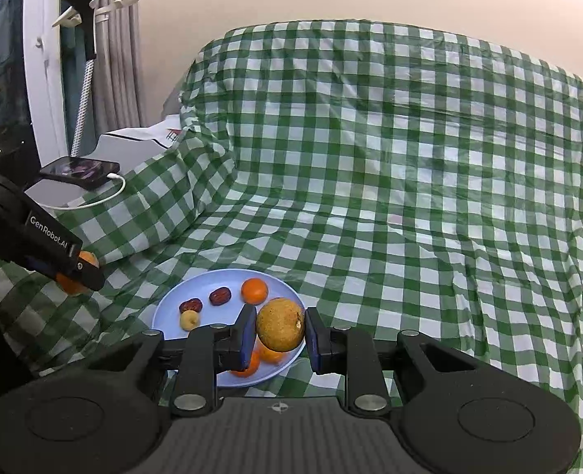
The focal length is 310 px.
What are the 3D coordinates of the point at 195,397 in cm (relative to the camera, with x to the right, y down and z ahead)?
(-2.1, 3.5, 5.8)

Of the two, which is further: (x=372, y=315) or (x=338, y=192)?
(x=338, y=192)

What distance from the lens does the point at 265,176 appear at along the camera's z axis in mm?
710

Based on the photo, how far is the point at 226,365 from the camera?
3.64 inches

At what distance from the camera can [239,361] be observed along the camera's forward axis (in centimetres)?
9.2

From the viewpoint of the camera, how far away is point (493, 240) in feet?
1.782

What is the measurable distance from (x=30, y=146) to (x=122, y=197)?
2.816ft

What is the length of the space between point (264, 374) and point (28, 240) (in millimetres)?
269

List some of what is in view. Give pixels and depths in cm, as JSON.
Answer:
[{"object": "brownish-yellow round fruit", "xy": [281, 324], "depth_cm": 12.7}, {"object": "checked cloth", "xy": [407, 172], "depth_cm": 63.0}]

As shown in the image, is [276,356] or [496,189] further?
[496,189]

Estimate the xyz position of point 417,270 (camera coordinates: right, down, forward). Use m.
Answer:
(0.215, 0.056, 0.487)

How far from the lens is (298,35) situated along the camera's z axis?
62.6 cm

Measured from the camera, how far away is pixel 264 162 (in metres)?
0.705

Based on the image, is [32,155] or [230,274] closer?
[230,274]

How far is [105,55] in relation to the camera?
66.3 cm

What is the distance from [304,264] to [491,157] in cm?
49.4

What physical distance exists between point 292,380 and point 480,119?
653 millimetres

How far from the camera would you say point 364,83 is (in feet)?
2.025
